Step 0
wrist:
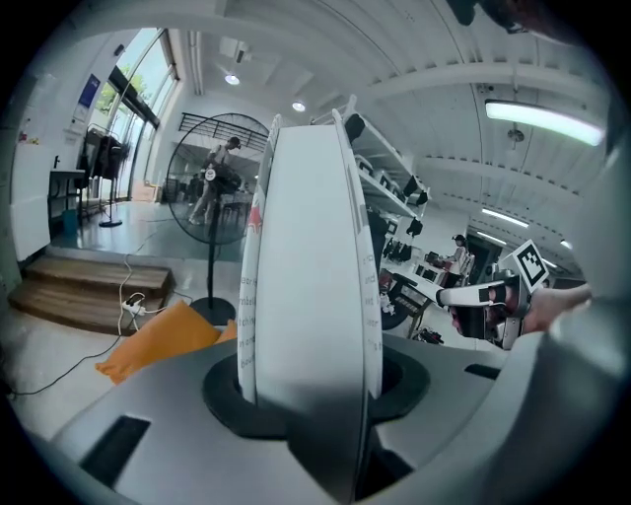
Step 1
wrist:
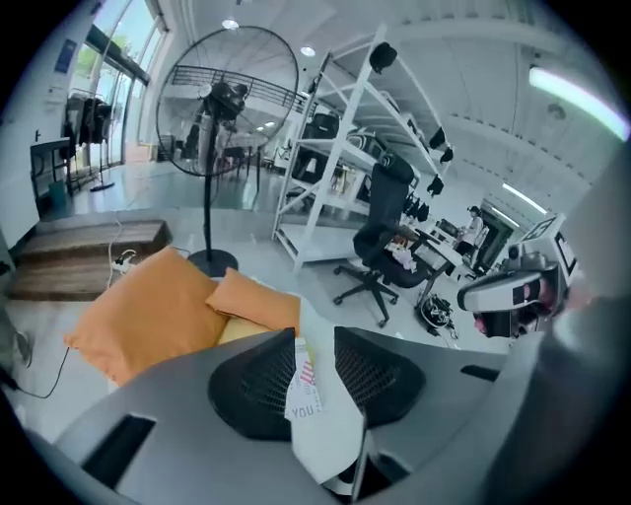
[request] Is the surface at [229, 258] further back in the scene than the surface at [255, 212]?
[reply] nope
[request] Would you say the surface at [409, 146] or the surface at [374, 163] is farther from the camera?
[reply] the surface at [409, 146]
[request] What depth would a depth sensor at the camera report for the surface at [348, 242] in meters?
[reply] ~1.74 m
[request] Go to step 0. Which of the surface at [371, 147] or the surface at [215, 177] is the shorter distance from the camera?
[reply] the surface at [215, 177]
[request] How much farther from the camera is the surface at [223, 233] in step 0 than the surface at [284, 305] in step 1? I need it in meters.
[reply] 0.29 m
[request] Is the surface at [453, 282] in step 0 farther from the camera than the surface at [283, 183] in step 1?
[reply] yep
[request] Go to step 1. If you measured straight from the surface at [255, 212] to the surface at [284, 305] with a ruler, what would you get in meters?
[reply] ~1.10 m
